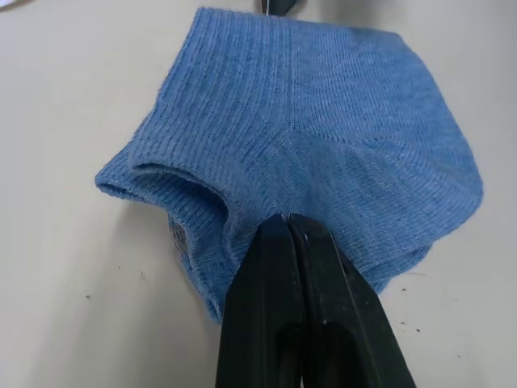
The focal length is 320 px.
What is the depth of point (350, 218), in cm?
9.7
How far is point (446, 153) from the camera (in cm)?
10.4
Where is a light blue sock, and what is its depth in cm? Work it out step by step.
Position in the image: (324, 123)
Endpoints: (185, 40), (394, 276)
Size in the image = √((394 − 185)² + (276 − 40)²) = 315 px
True size ≈ 10.0 cm
Depth = focal length × true size ÷ size in the image = 320 × 10.0 ÷ 315 = 10.2 cm
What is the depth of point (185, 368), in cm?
8.9
